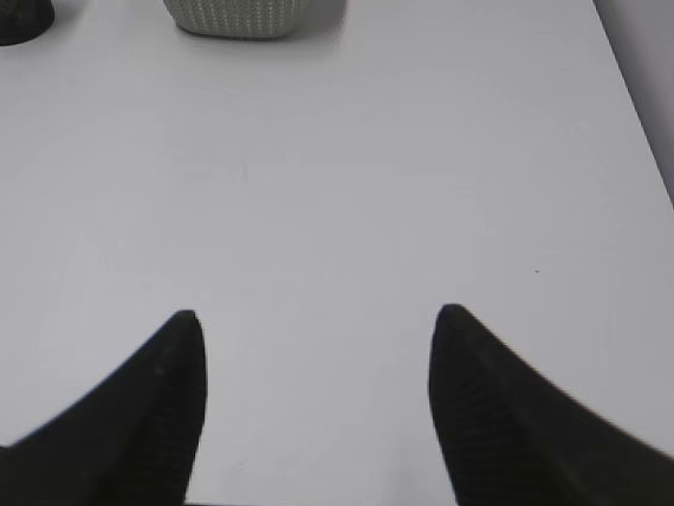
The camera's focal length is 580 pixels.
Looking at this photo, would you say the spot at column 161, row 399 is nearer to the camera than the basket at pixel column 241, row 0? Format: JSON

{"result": true}

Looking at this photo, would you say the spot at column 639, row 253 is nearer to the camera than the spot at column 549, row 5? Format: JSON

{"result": true}

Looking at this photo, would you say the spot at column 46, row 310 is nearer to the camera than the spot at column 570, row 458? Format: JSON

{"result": false}

